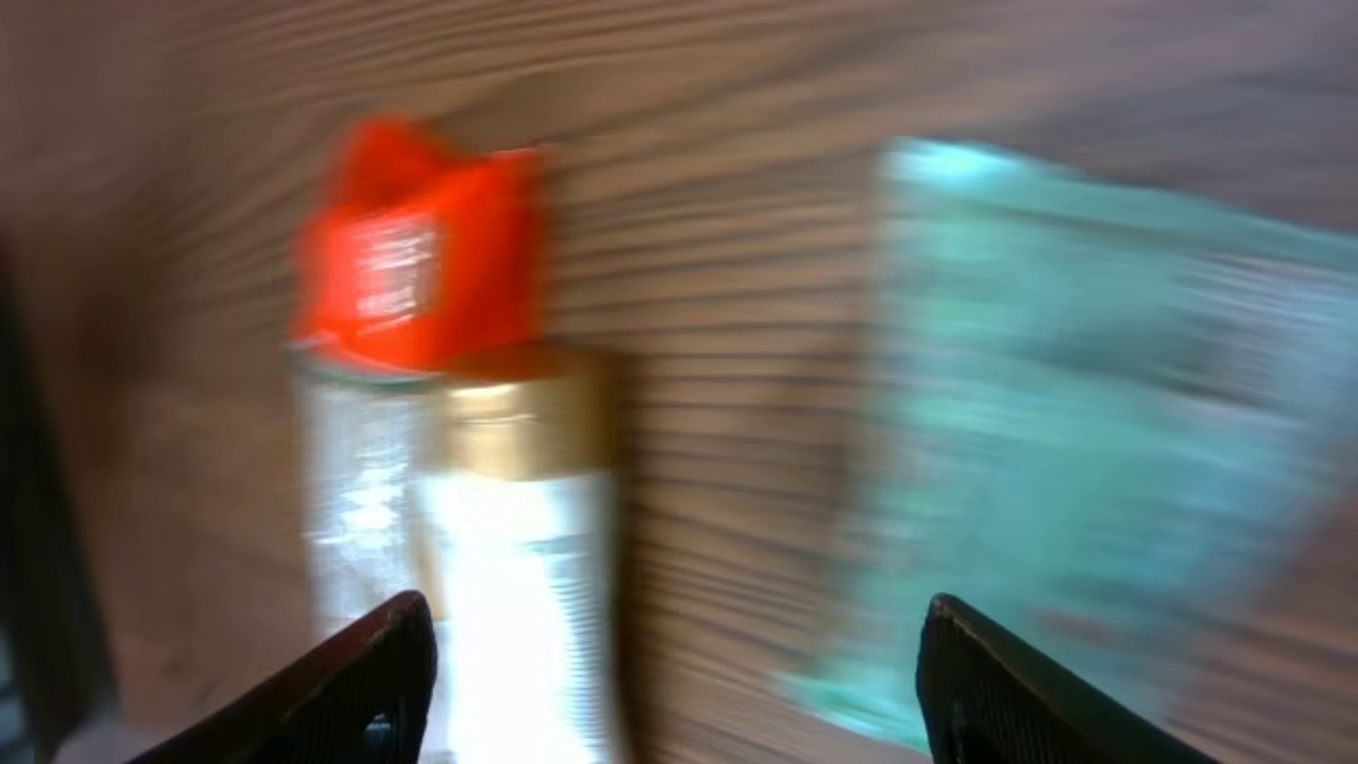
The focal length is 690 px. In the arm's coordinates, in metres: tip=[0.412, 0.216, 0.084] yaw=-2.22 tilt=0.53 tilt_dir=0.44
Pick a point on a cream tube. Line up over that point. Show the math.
Cream tube: pixel (516, 501)
Where the gripper would land: (843, 455)
Error right in the picture ≈ -0.068 m
Error up in the picture ≈ -0.010 m
Picture right, in the arm's axes = (cos(yaw), sin(yaw)) = (cos(-2.22), sin(-2.22)) = (-0.605, -0.797)
Picture up, in the arm's axes = (-sin(yaw), cos(yaw)) = (0.797, -0.605)
Move = error right · picture right + error up · picture up = -0.068 · (-0.605, -0.797) + (-0.010) · (0.797, -0.605) = (0.033, 0.060) m
Goal = tip + move = (0.412, 0.216) + (0.033, 0.060) = (0.445, 0.276) m
Length of the move = √(0.033² + 0.060²) = 0.068 m
Lined up before the move (within 0.02 m)? 0.068 ≥ 0.02, so no
